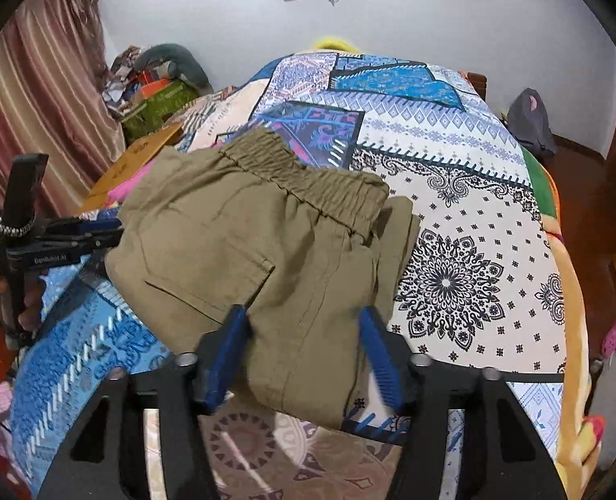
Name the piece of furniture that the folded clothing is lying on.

A bed with a patterned cover

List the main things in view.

A folded khaki garment, a patterned bedspread, black and blue gripper jaws, another black device with a hand, a curtain, a pile of items and a dark grey bag.

depth check: the pants seen at <249, 242> vs pixel <225, 120>, which is farther

pixel <225, 120>

Pixel <246, 104>: less than 30 cm from camera?

no

how far away is pixel <364, 247> from the camera in this shot

16.7 cm

What's the depth to pixel <165, 100>?

121.6 cm

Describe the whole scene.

A folded khaki garment lies on a bed covered with a blue and white patchwork-style bedspread, with black gripper jaws with blue tips in front of it. Another black device held by a hand is at the left edge. Behind are a pile of items, a brownish curtain, a pale wall and a dark grey bag.

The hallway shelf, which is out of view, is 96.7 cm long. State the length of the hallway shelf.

96.7 cm

